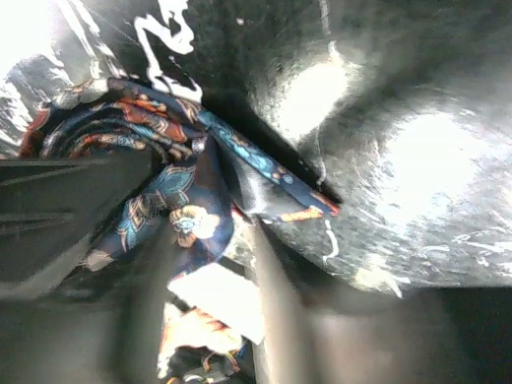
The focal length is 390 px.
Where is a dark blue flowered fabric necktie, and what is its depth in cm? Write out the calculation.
Pixel: (101, 116)
Edge pixels: (140, 85), (209, 260)
Apparent size = √((209 − 140)² + (260 − 85)²) = 188 px
Actual size ≈ 7.3 cm
Distance = focal length × actual size / apparent size = 390 × 7.3 / 188 = 15.1 cm
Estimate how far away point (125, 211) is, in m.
0.136
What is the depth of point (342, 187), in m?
0.129
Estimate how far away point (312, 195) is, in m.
0.132
